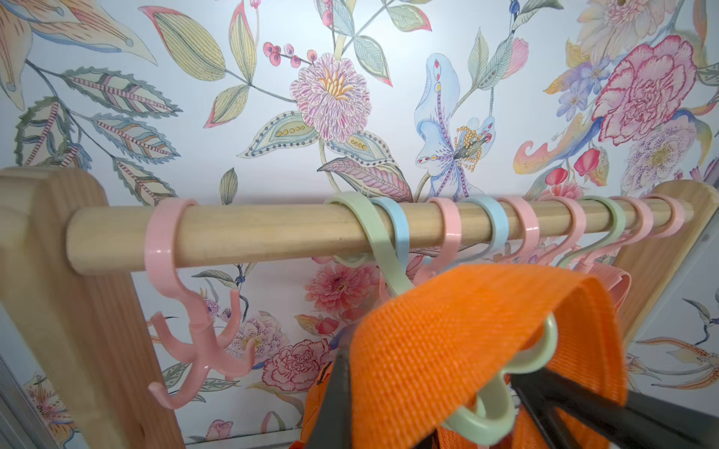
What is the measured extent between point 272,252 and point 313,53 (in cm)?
26.4

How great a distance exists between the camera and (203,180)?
0.327m

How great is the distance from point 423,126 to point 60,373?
1.248ft

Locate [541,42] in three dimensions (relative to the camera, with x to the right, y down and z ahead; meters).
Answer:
(0.251, -0.224, 0.340)

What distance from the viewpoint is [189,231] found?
0.108 meters

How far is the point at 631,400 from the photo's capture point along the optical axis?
0.338 feet

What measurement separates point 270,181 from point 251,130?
0.065 meters

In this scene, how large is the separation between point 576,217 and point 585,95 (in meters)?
0.313

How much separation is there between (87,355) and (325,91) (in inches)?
11.82

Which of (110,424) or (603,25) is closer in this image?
(110,424)

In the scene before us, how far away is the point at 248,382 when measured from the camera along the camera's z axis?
49.0 cm

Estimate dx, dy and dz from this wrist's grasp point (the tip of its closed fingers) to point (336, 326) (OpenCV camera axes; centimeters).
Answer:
(-3.8, 14.1, 38.6)

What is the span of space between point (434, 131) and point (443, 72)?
2.76 inches

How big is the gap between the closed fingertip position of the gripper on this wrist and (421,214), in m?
0.085

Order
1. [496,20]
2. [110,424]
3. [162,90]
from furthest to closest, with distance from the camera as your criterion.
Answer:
[496,20] → [162,90] → [110,424]

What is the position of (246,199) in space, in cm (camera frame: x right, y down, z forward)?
(-15.1, -2.5, 34.9)

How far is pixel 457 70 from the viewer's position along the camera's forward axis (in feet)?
1.099

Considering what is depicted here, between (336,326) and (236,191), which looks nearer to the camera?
(236,191)

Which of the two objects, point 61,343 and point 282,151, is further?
point 282,151

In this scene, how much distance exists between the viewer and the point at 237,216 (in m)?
0.118

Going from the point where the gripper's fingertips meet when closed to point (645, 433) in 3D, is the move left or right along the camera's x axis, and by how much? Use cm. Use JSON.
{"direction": "right", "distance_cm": 9.6}

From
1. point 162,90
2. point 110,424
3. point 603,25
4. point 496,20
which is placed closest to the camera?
point 110,424

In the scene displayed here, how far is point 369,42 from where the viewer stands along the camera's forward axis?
30.3 centimetres

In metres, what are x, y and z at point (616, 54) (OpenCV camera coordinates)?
(0.377, -0.222, 0.363)

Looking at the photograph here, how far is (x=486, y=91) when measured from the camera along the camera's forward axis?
1.159 feet

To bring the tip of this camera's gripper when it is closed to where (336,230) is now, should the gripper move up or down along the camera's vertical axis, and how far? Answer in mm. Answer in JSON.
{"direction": "up", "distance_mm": 45}

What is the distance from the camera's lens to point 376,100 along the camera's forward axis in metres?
0.331
